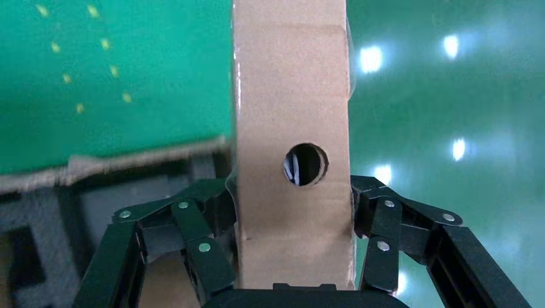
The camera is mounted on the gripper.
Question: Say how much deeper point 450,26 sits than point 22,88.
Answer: About 0.087 m.

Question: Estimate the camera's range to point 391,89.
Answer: 0.524 m, roughly.

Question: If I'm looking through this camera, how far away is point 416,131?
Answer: It's roughly 0.543 m from the lens.

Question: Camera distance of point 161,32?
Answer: Approximately 0.498 m.

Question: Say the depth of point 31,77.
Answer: Around 0.449 m.

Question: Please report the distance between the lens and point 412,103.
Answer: Approximately 0.535 m.

